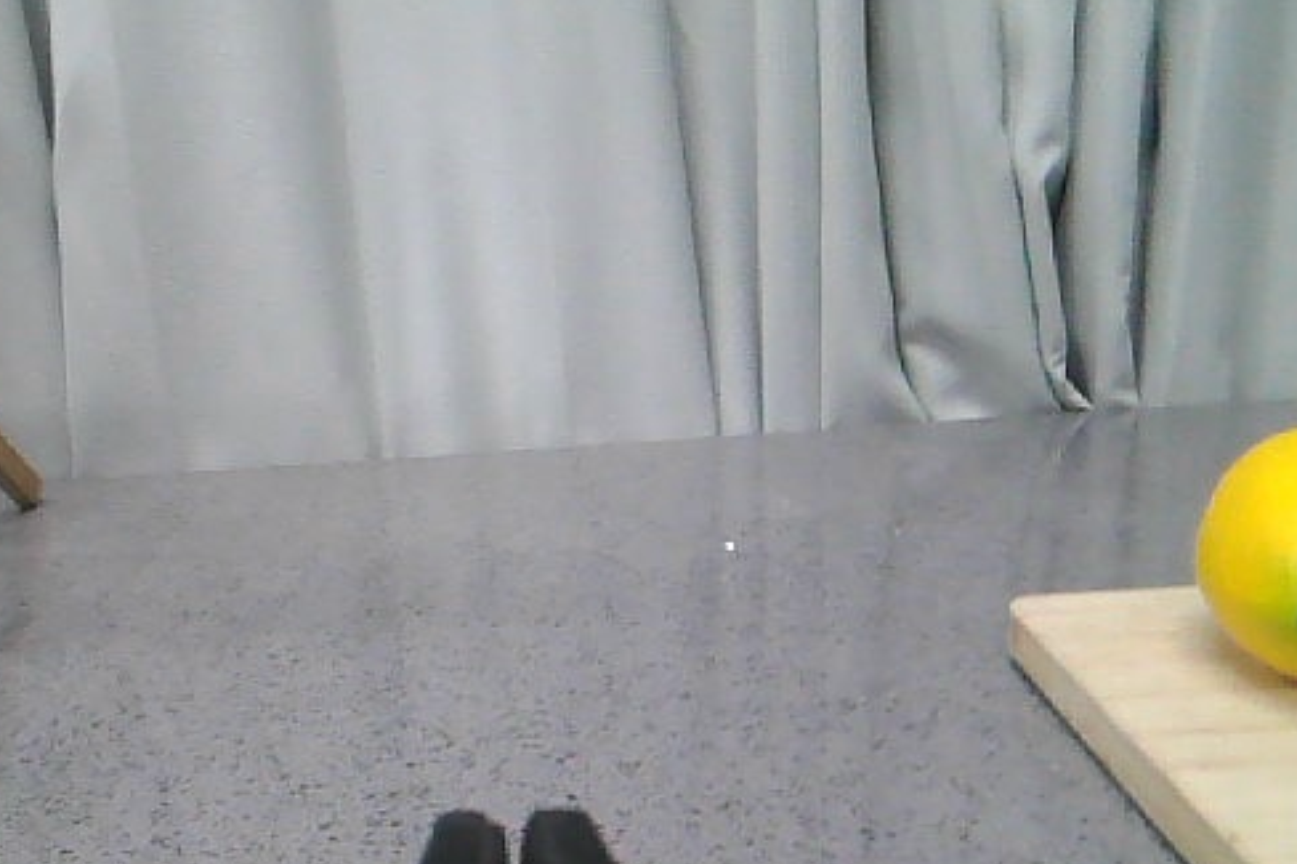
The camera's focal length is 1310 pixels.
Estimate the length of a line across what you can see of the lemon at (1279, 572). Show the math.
Actual size ≈ 6.7 cm
Opposite edges: (1279, 434), (1279, 673)
Size in the image = 673 − 434 = 239 px
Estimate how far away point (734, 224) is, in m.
0.725
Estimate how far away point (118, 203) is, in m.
0.717
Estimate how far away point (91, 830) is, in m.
0.365
